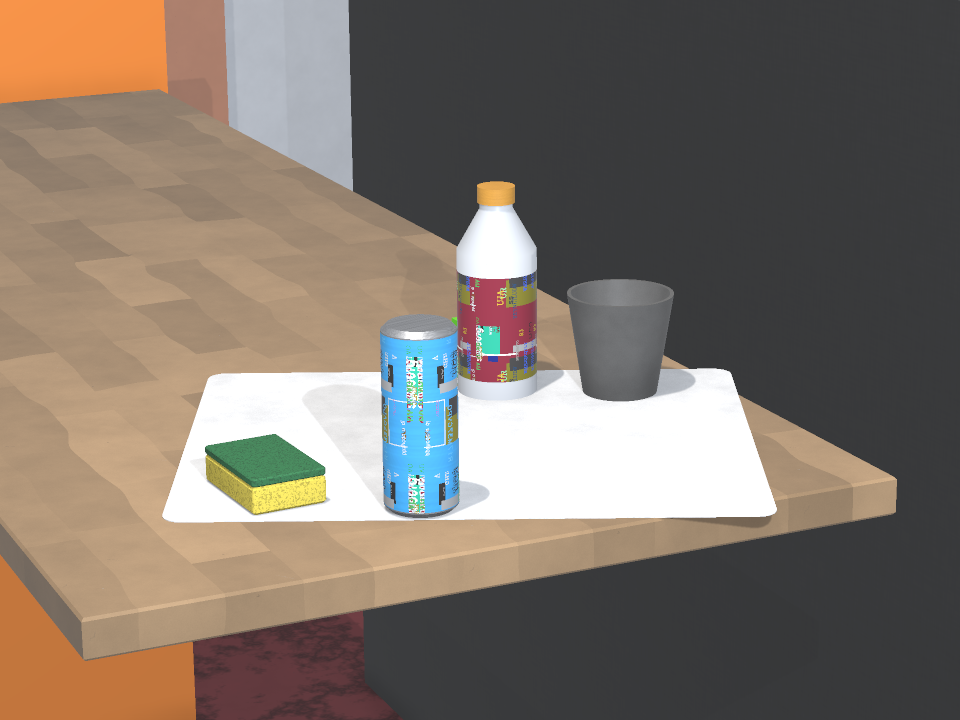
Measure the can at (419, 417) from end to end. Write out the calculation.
Actual size ~ 14.0 cm
Edge pixels: (418, 314), (421, 517)
Size in the image = sqrt((421 - 418)**2 + (517 - 314)**2) = 203 px
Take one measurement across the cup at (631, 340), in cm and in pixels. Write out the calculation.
Actual size ~ 7.2 cm
Edge pixels: (574, 340), (665, 340)
Size in the image = 665 - 574 = 91 px
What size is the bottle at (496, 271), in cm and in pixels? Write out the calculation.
Actual size ~ 17.3 cm
Edge pixels: (496, 181), (496, 400)
Size in the image = 400 - 181 = 219 px
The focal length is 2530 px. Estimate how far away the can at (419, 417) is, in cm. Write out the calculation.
Distance from the camera = focal length * actual size / size in the image = 2530 * 14.0 / 203 = 174.5 cm
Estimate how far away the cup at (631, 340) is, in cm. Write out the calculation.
Distance from the camera = focal length * actual size / size in the image = 2530 * 7.2 / 91 = 200.2 cm
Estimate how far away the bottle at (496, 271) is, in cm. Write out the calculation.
Distance from the camera = focal length * actual size / size in the image = 2530 * 17.3 / 219 = 199.9 cm
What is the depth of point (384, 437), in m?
1.749
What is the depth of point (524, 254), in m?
1.984
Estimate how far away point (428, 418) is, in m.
1.728
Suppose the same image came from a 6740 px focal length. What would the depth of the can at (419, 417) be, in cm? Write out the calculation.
Distance from the camera = focal length * actual size / size in the image = 6740 * 14.0 / 203 = 464.8 cm
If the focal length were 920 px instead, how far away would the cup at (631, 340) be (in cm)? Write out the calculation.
Distance from the camera = focal length * actual size / size in the image = 920 * 7.2 / 91 = 72.8 cm
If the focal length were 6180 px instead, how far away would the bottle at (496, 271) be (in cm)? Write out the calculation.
Distance from the camera = focal length * actual size / size in the image = 6180 * 17.3 / 219 = 488.2 cm
